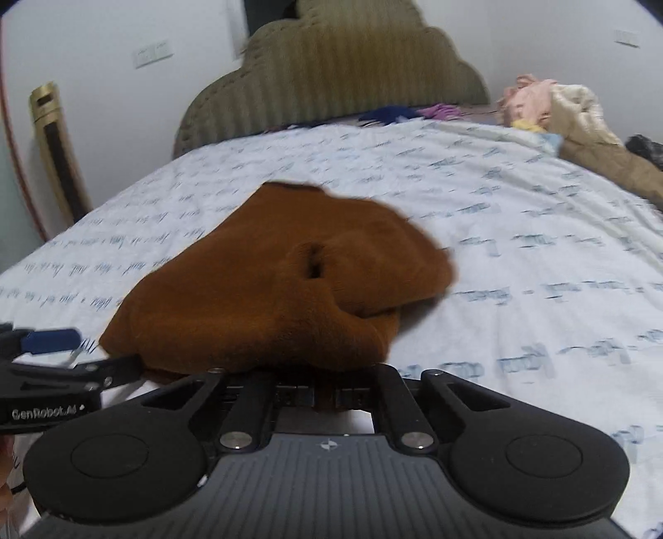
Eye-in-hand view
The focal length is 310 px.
<question>Between the spot at pixel 93,163 and the spot at pixel 571,249, what's the distance, in inches? Round it. Tell me briefly.</question>
<answer>Estimated: 60in.</answer>
<question>Depth check: which is nearer the camera, the spot at pixel 527,203 or the spot at pixel 539,168? Tell me briefly.</question>
<answer>The spot at pixel 527,203, I think.</answer>
<question>What's the spatial distance between the spot at pixel 539,168 and the spot at pixel 527,203, in inches? Round it. Tell me briefly.</question>
<answer>~5in</answer>
<question>From the camera, how far is the spot at pixel 262,378, in inches? Round it. Tell me briefly.</question>
<answer>Roughly 3in.</answer>
<question>Please tell me the depth of the spot at pixel 364,388 as seen from the camera. [inches] Round it. Tell me briefly.</question>
<answer>Around 4in.</answer>
<question>Give the depth of the spot at pixel 329,460 relative to the camera. [inches] Round it. Tell me briefly.</question>
<answer>Looks like 2in.</answer>
